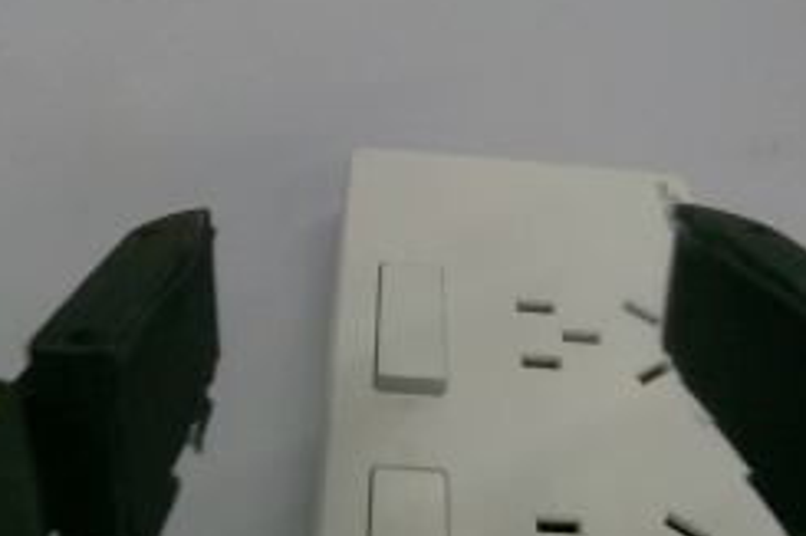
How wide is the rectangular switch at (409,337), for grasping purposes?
Around 1.3 cm, I'd say.

